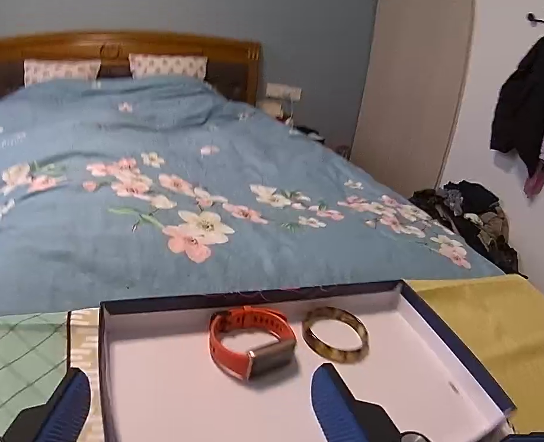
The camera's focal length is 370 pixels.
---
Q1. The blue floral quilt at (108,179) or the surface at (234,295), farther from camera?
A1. the blue floral quilt at (108,179)

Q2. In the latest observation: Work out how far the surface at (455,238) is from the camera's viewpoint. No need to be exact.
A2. 881 mm

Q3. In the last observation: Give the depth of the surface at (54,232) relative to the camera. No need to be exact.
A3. 438 mm

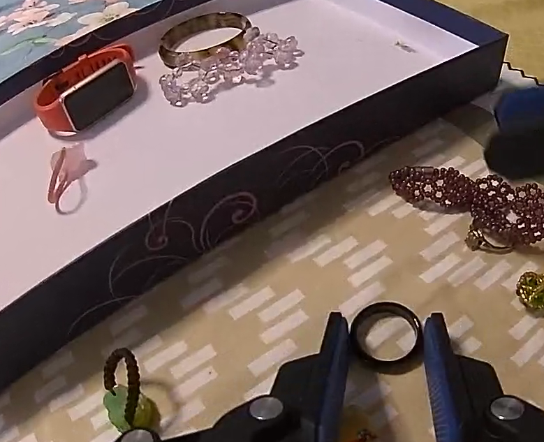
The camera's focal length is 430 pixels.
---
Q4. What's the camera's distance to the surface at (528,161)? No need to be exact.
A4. 107 mm

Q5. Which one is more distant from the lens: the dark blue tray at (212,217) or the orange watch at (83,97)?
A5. the orange watch

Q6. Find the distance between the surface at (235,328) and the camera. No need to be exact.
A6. 137 mm

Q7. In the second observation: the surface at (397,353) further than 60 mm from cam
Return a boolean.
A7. true

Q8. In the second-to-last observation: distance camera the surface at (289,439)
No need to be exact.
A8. 202 mm

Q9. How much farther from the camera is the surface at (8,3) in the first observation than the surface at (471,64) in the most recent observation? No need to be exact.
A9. 1291 mm

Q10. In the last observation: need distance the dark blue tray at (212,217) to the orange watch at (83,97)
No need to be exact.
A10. 122 mm

